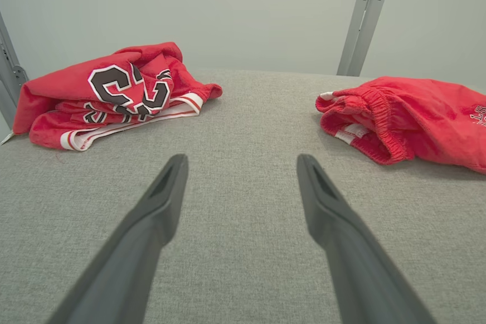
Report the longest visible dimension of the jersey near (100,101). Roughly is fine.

22 cm

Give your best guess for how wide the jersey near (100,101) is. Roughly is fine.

8 cm

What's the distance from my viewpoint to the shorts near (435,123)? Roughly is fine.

27 cm

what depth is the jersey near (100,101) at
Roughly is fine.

29 cm

